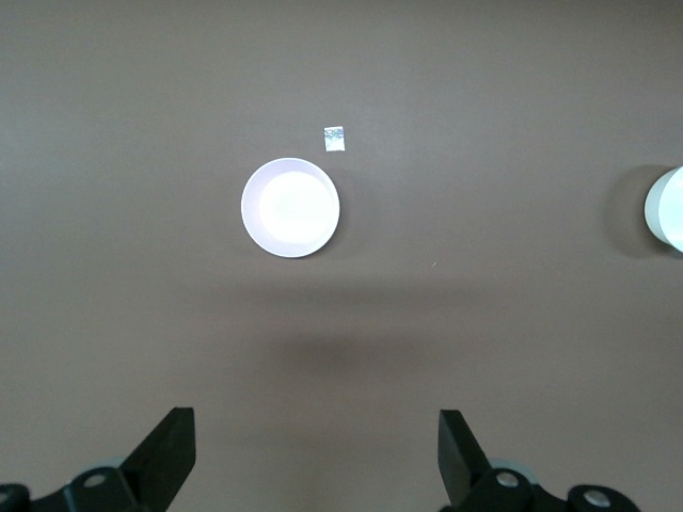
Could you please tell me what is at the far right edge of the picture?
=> It is a round white object, possibly a bowl or cup, that is partly cut off by the edge of the picture.
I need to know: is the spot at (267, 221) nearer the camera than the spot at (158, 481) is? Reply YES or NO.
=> NO
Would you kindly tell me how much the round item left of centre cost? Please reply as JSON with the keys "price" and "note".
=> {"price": null, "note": "The price can't be determined from the photo."}
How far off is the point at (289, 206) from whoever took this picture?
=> 542 millimeters
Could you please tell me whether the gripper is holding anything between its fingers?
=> No, there is nothing held between the gripper's fingers.
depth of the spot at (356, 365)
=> 571 millimeters
